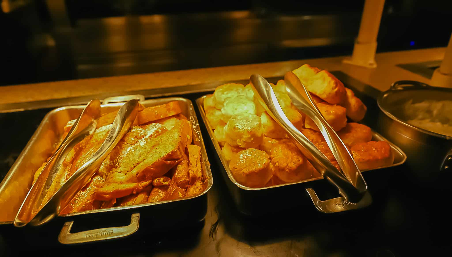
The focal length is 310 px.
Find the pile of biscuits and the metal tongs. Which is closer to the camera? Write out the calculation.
Pile of biscuits: at (273, 143), depth ≈ 53.4 cm
Metal tongs: at (307, 148), depth ≈ 46.8 cm
Depths: 46.8 < 53.4
Closer to the camera: metal tongs
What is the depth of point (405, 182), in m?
0.551
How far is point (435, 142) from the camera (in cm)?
48.7
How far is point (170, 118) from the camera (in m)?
0.642
